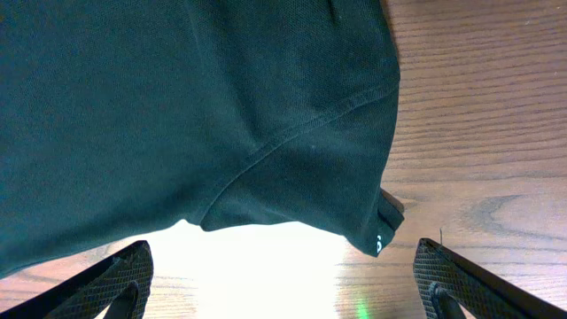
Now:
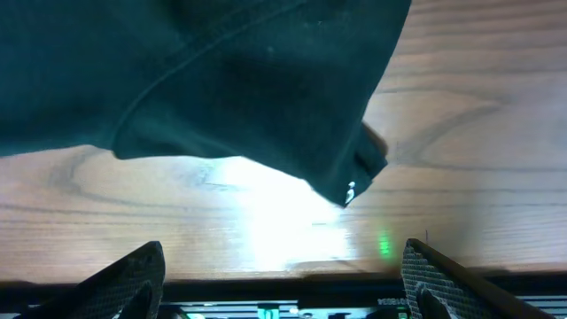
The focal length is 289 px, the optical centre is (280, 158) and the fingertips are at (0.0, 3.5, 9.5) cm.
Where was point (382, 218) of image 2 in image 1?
[364, 288]
